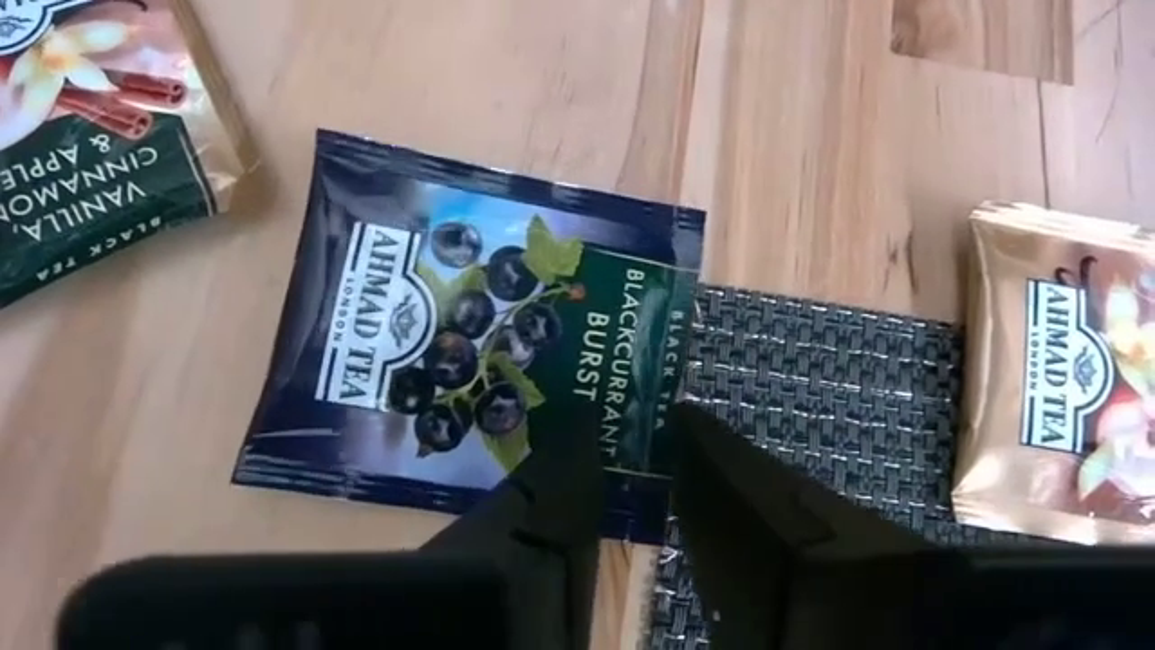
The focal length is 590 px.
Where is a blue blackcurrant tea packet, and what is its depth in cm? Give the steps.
Location: (488, 316)
Edges: (284, 307), (683, 366)
Size in the image = √((683 − 284)² + (366 − 307)²) = 403 px
Real size ≈ 7.5 cm
Distance from the camera = focal length × real size ÷ size in the image = 590 × 7.5 ÷ 403 = 11.0 cm
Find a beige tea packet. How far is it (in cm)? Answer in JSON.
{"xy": [1056, 450], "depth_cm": 11.4}
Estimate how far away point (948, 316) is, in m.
0.12
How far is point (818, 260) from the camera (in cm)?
12.3
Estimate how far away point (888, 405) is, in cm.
11.8
